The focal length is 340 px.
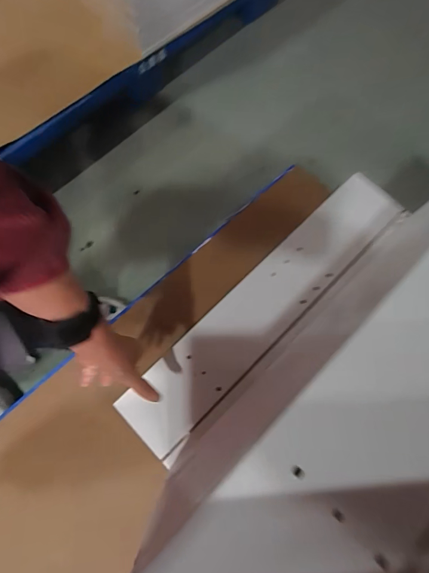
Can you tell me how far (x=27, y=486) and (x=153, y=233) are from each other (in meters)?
0.584

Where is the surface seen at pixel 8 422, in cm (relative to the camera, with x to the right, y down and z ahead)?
(-36.2, 23.9, 60.0)

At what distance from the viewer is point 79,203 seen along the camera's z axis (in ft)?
2.989

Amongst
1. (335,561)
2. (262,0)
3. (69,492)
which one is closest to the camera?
(335,561)

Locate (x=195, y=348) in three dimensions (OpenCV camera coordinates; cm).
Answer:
(-2.9, 9.4, 51.7)

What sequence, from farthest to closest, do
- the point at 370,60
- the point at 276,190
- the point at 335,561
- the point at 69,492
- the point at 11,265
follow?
the point at 370,60 > the point at 276,190 > the point at 69,492 > the point at 11,265 > the point at 335,561

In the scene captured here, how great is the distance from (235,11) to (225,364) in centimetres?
96.8

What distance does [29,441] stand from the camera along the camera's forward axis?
592 millimetres

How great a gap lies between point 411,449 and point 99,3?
105.2 centimetres

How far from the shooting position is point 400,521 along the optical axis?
0.200m

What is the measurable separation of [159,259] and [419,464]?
70.0cm

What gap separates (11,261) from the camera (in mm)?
261

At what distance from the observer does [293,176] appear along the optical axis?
82.8 cm

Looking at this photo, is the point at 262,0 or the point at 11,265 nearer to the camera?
the point at 11,265

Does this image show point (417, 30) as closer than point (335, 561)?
No

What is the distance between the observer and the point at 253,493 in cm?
20.5

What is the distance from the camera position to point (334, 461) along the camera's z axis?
0.211m

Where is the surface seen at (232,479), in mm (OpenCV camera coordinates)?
(11, 116, 206)

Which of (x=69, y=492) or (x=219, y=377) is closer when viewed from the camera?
(x=219, y=377)

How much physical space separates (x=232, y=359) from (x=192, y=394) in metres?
0.079

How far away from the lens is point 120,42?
0.821 meters

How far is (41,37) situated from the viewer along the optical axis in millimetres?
918

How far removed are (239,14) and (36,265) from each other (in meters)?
1.043
